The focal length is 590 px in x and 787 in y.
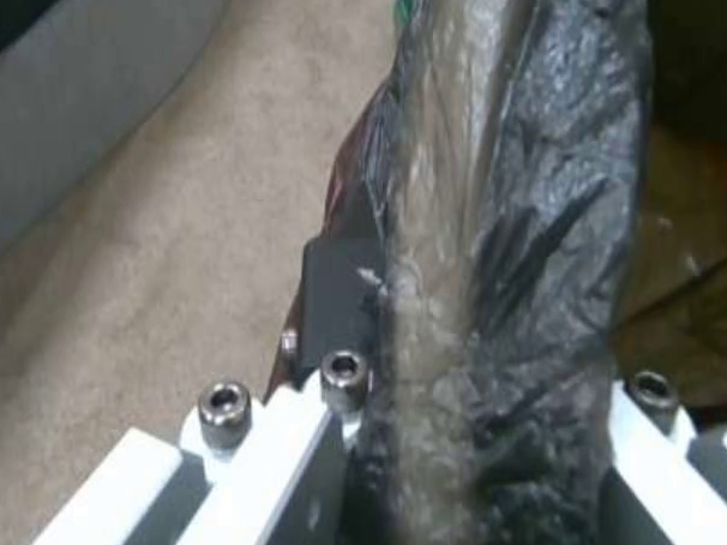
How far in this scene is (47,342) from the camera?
572 mm

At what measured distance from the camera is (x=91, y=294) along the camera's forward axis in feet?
1.997

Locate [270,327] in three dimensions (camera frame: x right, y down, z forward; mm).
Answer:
(-94, 41, 584)

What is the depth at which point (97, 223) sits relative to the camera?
673 millimetres

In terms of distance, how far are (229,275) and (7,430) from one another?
0.238 metres

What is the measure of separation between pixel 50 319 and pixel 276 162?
0.298 m

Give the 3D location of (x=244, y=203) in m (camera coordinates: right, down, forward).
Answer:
(-0.144, -0.063, 0.693)

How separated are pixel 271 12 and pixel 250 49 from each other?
102mm

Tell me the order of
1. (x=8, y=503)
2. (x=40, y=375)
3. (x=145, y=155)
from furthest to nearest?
(x=145, y=155) → (x=40, y=375) → (x=8, y=503)

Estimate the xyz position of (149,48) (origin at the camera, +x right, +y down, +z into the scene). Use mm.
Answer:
(-299, -235, 784)

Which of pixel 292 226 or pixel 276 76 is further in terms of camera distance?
pixel 276 76

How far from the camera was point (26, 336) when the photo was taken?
1.901 feet

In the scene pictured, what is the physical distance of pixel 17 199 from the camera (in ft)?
2.100

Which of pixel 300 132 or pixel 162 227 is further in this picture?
pixel 300 132

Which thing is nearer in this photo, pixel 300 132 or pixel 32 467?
pixel 32 467

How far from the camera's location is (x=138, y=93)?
787 millimetres

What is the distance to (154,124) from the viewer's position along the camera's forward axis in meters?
0.793

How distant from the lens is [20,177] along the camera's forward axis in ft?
2.086

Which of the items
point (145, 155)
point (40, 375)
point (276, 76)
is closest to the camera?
point (40, 375)

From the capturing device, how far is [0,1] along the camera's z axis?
0.559m

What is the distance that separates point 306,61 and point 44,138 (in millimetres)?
392

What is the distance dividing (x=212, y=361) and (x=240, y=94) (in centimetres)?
38.1

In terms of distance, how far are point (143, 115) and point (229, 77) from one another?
137mm
